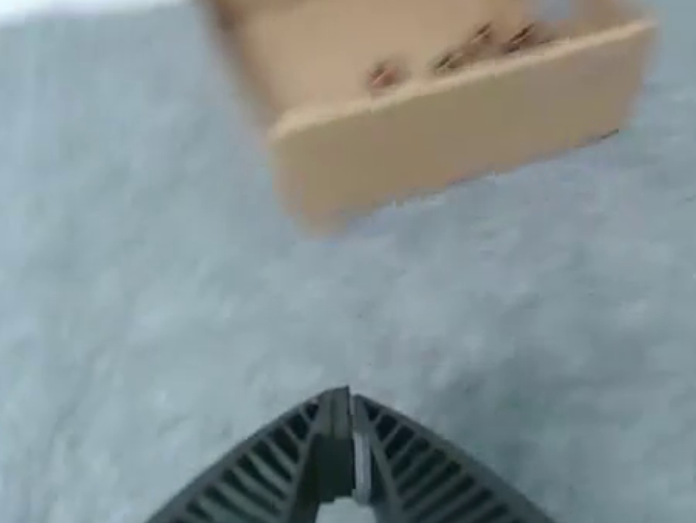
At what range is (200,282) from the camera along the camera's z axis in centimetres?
32.9

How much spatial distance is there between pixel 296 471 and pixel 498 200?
26.8 cm

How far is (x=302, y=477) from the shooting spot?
0.348 feet

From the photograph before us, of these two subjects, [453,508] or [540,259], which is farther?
[540,259]

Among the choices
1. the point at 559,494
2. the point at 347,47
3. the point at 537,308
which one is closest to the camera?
the point at 559,494

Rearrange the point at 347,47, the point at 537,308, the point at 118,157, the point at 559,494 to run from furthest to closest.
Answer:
the point at 347,47 → the point at 118,157 → the point at 537,308 → the point at 559,494

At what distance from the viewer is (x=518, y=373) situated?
0.290m

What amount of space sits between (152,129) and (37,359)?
0.147m

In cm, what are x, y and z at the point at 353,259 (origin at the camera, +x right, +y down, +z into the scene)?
(0.3, -0.1, 33.3)

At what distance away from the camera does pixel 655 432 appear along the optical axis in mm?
271

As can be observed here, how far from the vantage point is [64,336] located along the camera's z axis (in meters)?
0.314

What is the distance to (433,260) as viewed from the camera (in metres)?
0.330

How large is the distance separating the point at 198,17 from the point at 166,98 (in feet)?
0.263

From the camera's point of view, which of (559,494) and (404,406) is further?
(404,406)

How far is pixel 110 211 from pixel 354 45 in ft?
0.582

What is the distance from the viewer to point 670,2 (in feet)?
1.471

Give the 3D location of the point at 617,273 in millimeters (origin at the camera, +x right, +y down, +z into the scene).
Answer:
(126, 5, 320)

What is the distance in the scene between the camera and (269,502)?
99 millimetres

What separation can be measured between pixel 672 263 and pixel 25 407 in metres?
0.292

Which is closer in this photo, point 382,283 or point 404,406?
point 404,406

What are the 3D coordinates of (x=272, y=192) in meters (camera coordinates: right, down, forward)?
(-0.038, -0.035, 0.362)

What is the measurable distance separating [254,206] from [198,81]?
108 millimetres

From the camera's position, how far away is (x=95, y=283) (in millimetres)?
331
